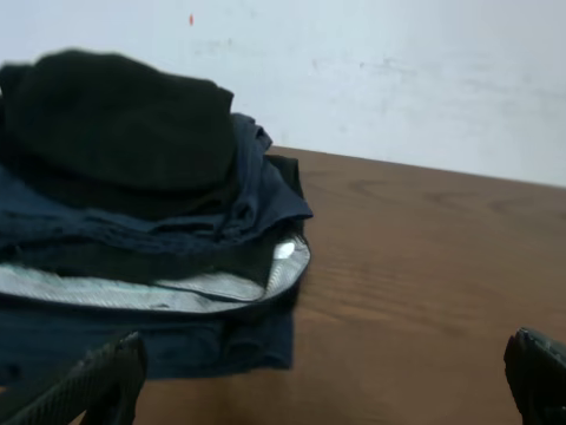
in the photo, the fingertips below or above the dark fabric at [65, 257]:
below
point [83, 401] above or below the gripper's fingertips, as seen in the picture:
below
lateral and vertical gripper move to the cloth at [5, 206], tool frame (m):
left by 0.202 and down by 0.028
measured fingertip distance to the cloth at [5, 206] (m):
0.249
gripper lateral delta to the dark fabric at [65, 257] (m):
left by 0.167
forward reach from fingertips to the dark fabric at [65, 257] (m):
0.132
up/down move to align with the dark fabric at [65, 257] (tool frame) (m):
down by 0.059
